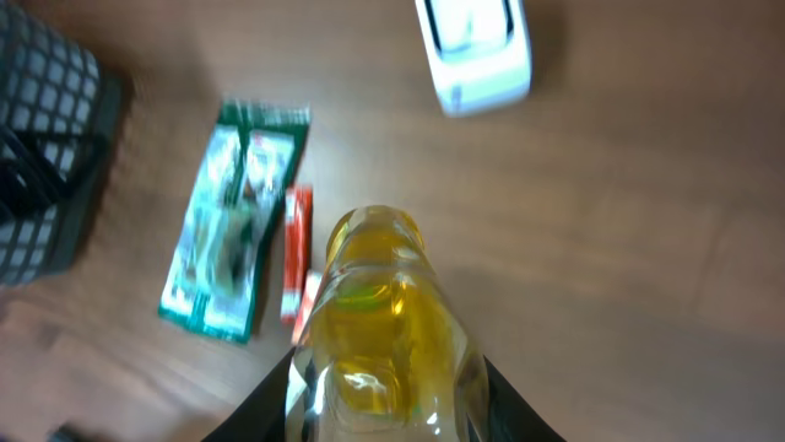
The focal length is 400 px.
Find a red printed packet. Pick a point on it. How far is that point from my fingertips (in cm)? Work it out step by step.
Where the fingertips would meet: pixel (387, 366), depth ≈ 9.5 cm
Red printed packet: pixel (298, 194), depth ≈ 47.5 cm
Ahead = object depth - fingertip depth = 47.5 - 9.5 = 38.0 cm
Right of the fingertips ≈ -10.7 cm
Down from the fingertips ≈ -6.5 cm
Total distance = sqrt(ahead^2 + right^2 + down^2) = sqrt(38.0^2 + (-10.7)^2 + (-6.5)^2) = 40.0 cm
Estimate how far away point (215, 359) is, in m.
0.49
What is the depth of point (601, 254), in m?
0.37
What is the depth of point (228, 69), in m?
0.55
